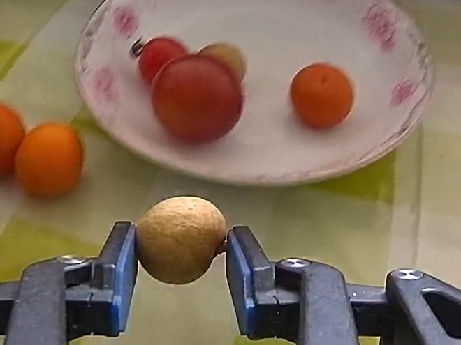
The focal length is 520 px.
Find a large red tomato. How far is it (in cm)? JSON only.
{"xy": [196, 97], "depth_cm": 22.4}
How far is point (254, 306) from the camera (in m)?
0.097
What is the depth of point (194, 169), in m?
0.204
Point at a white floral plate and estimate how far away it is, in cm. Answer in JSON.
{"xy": [385, 23], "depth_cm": 27.6}
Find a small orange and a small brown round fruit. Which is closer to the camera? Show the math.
Small orange: pixel (322, 94), depth: about 23.9 cm
Small brown round fruit: pixel (180, 240), depth: about 13.2 cm
Comparison: 13.2 < 23.9
Closer: small brown round fruit
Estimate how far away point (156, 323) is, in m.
0.191
